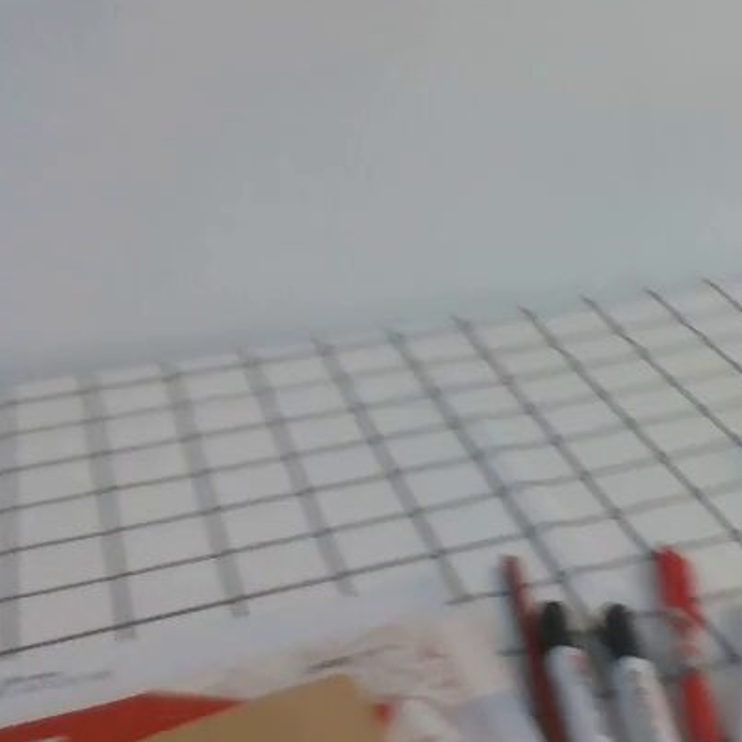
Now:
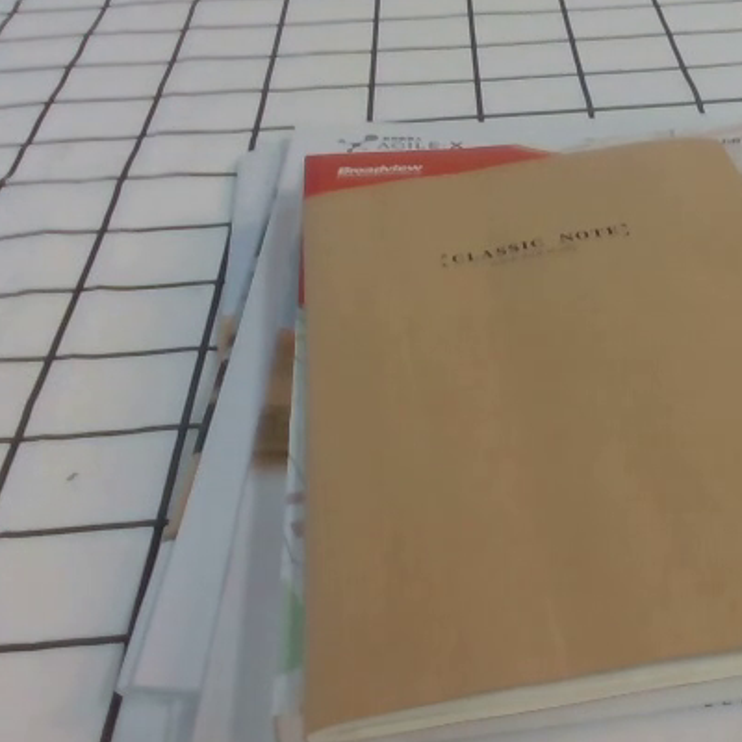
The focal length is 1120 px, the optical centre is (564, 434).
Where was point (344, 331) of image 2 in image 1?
out of view
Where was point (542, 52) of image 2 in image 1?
[182, 531]
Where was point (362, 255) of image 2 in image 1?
out of view
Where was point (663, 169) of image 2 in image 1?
[302, 726]
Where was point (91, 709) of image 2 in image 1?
out of view
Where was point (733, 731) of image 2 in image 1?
out of view
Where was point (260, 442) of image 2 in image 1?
out of view
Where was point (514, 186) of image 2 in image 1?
out of view
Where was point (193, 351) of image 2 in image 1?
out of view
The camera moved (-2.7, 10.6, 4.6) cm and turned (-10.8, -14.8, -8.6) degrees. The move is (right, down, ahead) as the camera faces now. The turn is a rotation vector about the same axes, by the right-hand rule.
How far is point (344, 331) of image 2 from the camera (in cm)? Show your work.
Same point in image 1: out of view, so can't triangulate
Estimated depth ≈ 31.6 cm
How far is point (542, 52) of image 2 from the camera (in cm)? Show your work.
Same point in image 1: (182, 531)
Lens distortion: small
Corrected for the turn = (182, 531) rotated by (10.8, 14.8, 8.6) degrees = (490, 285)
Disparity in y = 285 - 52 = 233 px
Pixels from centre = 285 - 434 = -149 px
Depth = (focal length * move down - pixels from centre * move ahead) / disparity = (1120 * 10.6 - (-149) * 4.6) / 233 = (11872 - (-685.4)) / 233 = 12557.4 / 233 = 53.9 cm
